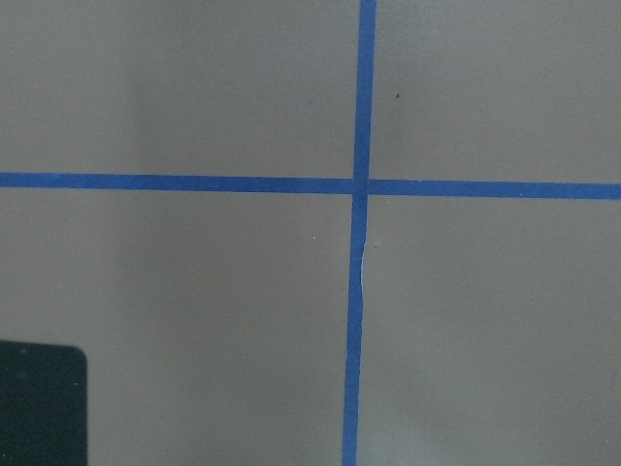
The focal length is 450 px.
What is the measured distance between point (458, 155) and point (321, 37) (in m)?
0.114

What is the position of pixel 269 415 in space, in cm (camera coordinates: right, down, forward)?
(-2.9, 12.8, 31.3)

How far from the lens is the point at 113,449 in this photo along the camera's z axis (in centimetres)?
32.1

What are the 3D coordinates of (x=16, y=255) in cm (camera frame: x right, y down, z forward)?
(-20.2, 1.7, 30.6)

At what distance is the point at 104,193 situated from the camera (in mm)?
298

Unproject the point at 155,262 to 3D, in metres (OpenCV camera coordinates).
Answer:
(-0.105, 0.021, 0.302)

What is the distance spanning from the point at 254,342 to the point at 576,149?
0.243 metres

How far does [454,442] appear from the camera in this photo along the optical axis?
1.016ft

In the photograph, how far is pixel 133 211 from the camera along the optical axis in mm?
298

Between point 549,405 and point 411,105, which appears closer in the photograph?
point 411,105

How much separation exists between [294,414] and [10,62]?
0.301 meters

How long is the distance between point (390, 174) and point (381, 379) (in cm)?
13.9

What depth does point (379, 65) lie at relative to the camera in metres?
0.279

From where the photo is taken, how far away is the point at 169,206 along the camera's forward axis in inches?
11.68

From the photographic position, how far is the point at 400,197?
28.9 centimetres

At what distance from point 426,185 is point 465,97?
5.9 cm

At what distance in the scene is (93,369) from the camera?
314 mm

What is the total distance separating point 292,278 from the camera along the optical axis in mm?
299

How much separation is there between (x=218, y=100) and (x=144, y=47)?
58mm

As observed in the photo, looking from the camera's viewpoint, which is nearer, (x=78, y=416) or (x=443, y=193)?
(x=443, y=193)

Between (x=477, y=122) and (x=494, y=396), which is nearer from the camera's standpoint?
(x=477, y=122)
